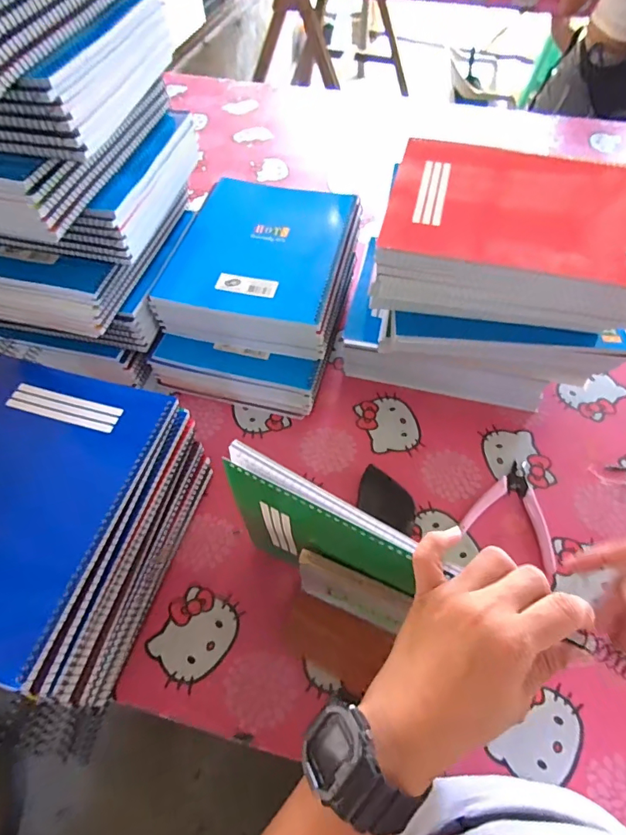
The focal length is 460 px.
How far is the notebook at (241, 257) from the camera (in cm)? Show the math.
Edge pixels: (153, 313), (356, 198)
Physical size ~ 29.7 cm
Size in the image = sqrt((356 - 153)**2 + (313 - 198)**2) = 233 px
Distance = focal length * physical size / size in the image = 460 * 29.7 / 233 = 58.6 cm
